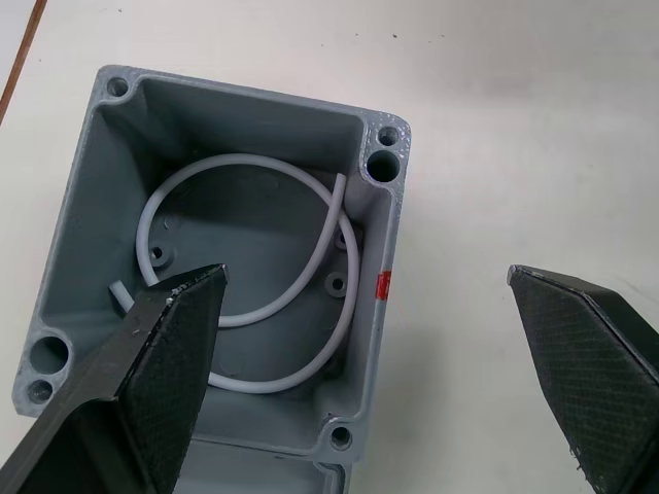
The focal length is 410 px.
(1) How far does the point at (636,361) lie from the point of view of this shot? Report lengths in cm. Reply in plain English.
Solution: Depth: 6.1 cm.
(2) Which has the larger depth value, the point at (303,317) or the point at (408,70)? Reply in plain English.
Solution: That's the point at (408,70).
(3) How much distance separates the camera from the point at (630,15)? Report lengths in cm. Reply in plain English.
Solution: Its depth is about 16.2 cm.
(4) What distance separates the point at (123,349) from the camera? Report lengths in cm. Reply in plain English.
Solution: The point at (123,349) sits about 6.1 cm away.
(5) Now find how far the point at (95,134) is from the point at (630,15). Report lengths in cm. Reply in plain English.
Solution: Around 20.1 cm, point to point.
(6) What distance is there between the point at (408,70) and the point at (303,317)? Report lengths in cm. Reply in plain English.
Solution: Roughly 10.0 cm in a straight line.
(7) Next: the point at (178,214) or the point at (95,134), which is closer to the camera? Reply in plain English.
Solution: That's the point at (95,134).
